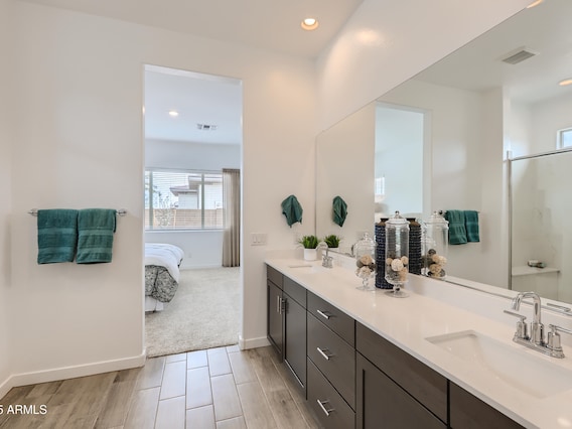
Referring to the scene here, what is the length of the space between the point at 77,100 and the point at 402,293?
2830mm

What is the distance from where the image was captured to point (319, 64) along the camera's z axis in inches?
116

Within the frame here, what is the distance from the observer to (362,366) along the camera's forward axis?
1269mm

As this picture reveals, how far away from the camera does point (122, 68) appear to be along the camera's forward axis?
8.10 feet

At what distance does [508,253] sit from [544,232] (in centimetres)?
18

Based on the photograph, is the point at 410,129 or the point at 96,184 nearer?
the point at 410,129

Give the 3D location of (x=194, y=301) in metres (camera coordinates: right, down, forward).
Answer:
(-1.33, 1.28, 4.26)

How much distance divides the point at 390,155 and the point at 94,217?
2318 mm

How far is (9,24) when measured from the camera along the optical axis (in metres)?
2.22

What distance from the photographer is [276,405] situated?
6.36 ft

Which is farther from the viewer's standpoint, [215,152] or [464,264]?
[215,152]

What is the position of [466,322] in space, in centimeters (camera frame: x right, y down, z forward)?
(79, 47, 121)

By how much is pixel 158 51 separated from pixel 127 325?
2.38 metres

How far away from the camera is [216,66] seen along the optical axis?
8.90 ft

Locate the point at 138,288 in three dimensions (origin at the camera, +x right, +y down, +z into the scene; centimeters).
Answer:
(-126, 64, 252)

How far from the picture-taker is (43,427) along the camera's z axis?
71.3 inches

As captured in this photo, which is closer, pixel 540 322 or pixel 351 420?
pixel 540 322

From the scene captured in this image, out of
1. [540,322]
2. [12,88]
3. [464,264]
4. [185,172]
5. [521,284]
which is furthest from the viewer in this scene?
[185,172]

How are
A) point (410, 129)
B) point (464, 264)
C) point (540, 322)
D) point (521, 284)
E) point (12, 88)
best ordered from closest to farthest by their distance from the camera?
1. point (540, 322)
2. point (521, 284)
3. point (464, 264)
4. point (410, 129)
5. point (12, 88)

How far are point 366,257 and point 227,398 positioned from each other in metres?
1.40

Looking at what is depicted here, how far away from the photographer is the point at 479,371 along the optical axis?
0.82 m

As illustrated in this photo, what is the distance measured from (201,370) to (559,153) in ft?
8.82

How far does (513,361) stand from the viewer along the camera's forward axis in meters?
0.96
